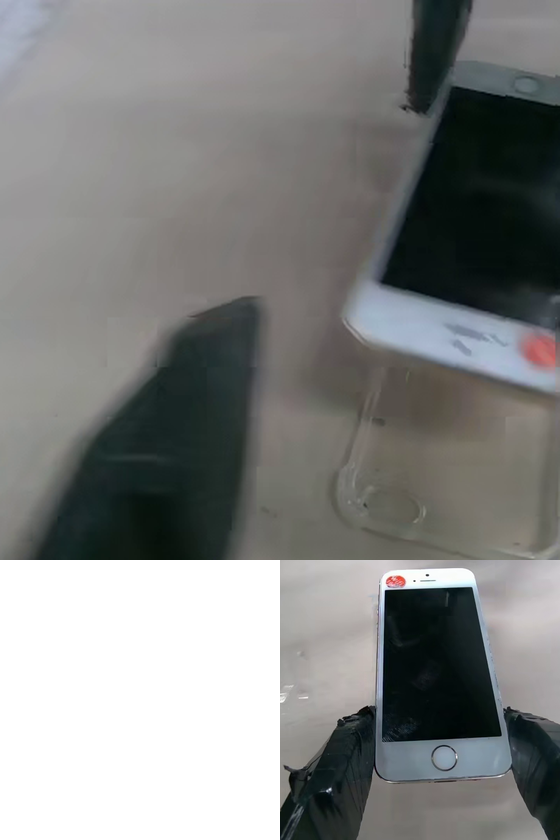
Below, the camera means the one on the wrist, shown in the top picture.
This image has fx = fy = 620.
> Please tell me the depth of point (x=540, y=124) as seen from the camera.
About 7.3 inches from the camera.
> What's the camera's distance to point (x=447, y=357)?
Estimated at 5.5 inches.
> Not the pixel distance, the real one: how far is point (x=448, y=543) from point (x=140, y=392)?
Looks like 3.8 inches.
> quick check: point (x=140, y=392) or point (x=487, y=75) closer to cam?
Point (x=140, y=392) is closer to the camera.
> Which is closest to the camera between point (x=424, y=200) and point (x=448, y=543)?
The closer one is point (x=448, y=543).
